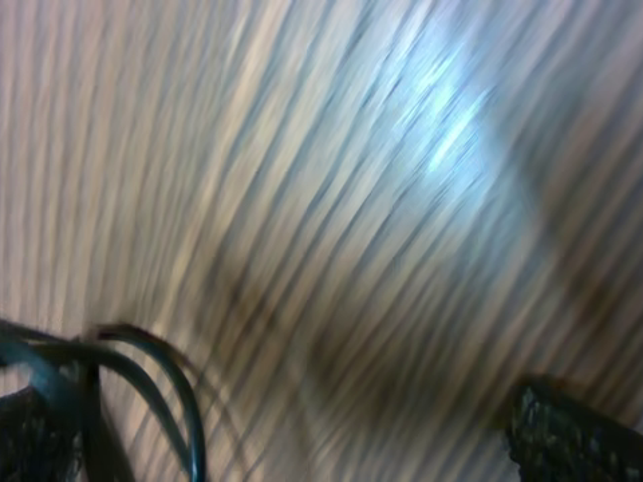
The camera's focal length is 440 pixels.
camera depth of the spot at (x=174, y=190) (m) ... 0.128
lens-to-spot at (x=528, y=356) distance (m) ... 0.097
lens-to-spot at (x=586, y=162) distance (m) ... 0.085
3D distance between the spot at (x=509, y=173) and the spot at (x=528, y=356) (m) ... 0.040
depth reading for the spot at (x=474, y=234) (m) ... 0.096
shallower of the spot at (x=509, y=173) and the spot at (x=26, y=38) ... spot at (x=509, y=173)
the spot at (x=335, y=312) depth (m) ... 0.114
